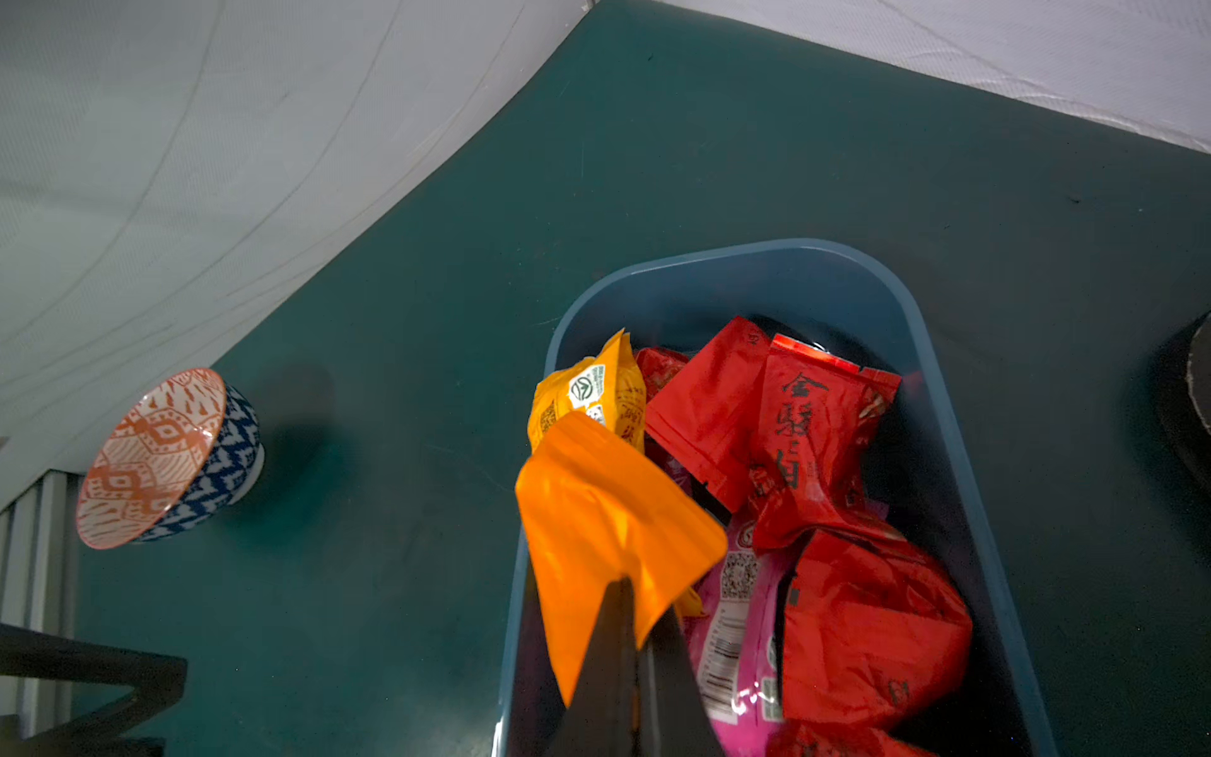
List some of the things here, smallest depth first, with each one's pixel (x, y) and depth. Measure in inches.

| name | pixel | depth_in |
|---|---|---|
| red tea packet | [877, 633] | 5.3 |
| pink packet | [733, 651] | 5.7 |
| yellow packet | [608, 388] | 6.2 |
| red tea packet | [819, 411] | 6.7 |
| red tea packet | [704, 417] | 7.6 |
| pink packet | [654, 451] | 8.1 |
| blue plastic bin | [836, 296] | 8.2 |
| red tea packet | [658, 366] | 8.9 |
| patterned ceramic bowl | [190, 448] | 13.1 |

